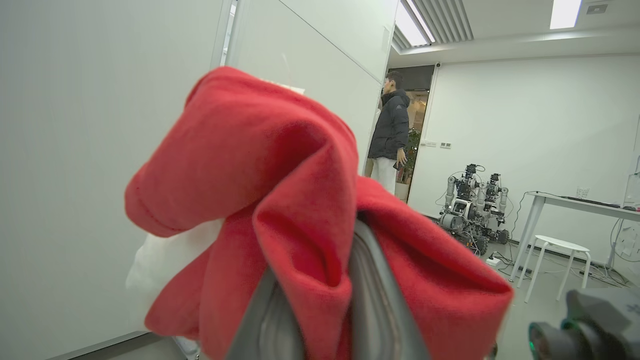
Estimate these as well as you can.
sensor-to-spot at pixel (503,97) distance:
3.4 meters
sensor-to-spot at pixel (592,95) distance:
2.8 meters
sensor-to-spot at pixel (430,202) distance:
3.8 meters
